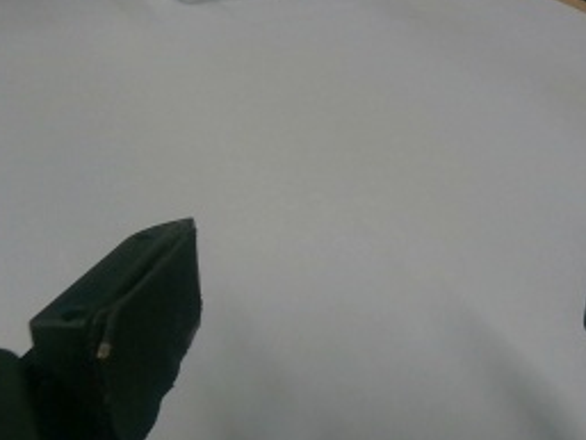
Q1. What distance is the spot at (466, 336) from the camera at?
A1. 6.6 inches

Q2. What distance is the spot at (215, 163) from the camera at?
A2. 9.1 inches

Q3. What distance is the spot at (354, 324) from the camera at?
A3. 6.7 inches

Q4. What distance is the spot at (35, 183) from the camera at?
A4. 8.5 inches

